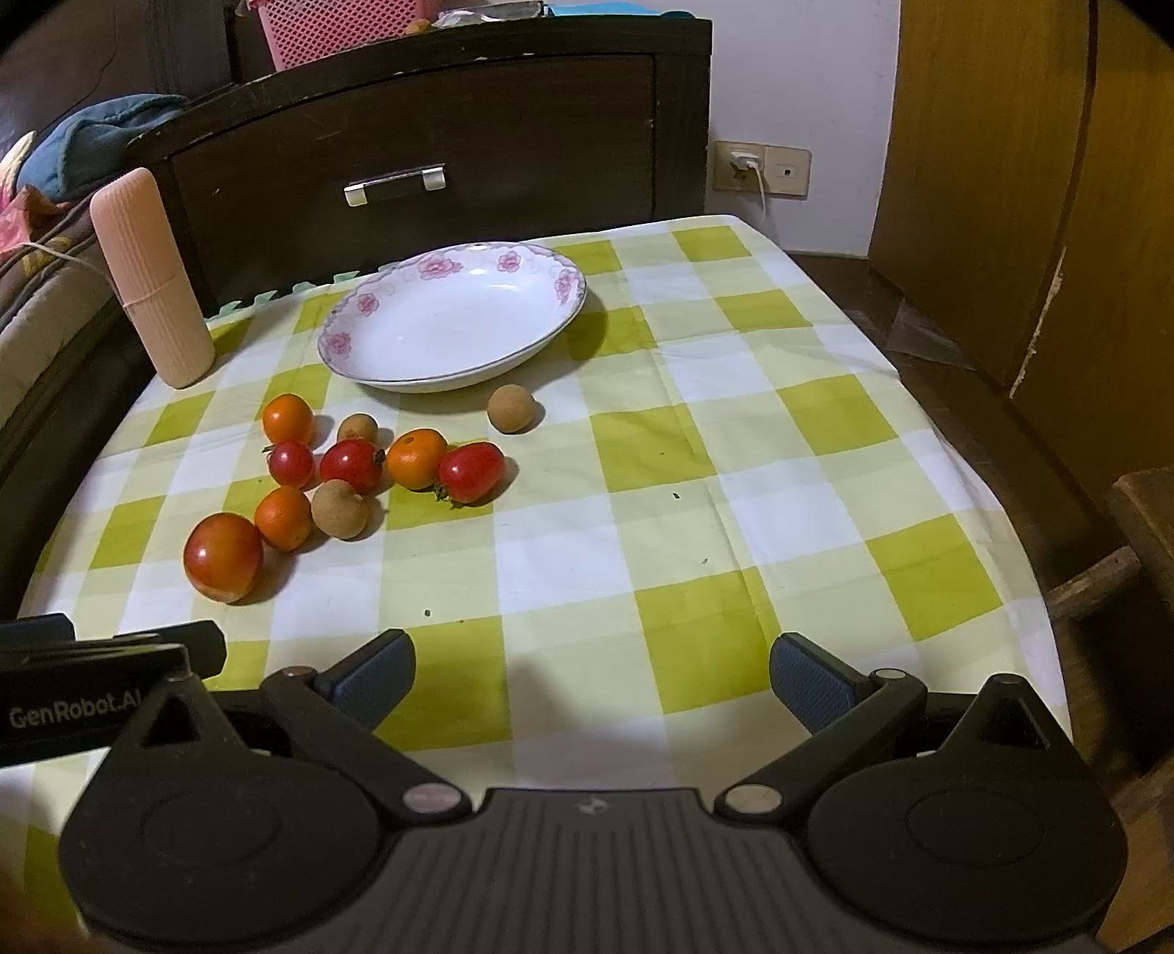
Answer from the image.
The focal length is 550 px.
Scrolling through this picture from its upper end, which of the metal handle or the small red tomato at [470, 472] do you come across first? The metal handle
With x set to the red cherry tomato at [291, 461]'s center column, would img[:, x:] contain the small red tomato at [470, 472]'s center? Yes
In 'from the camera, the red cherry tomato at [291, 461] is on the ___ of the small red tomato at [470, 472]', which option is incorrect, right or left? Right
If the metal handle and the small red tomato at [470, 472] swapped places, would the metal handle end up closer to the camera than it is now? Yes
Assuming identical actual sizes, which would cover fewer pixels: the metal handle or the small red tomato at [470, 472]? The metal handle
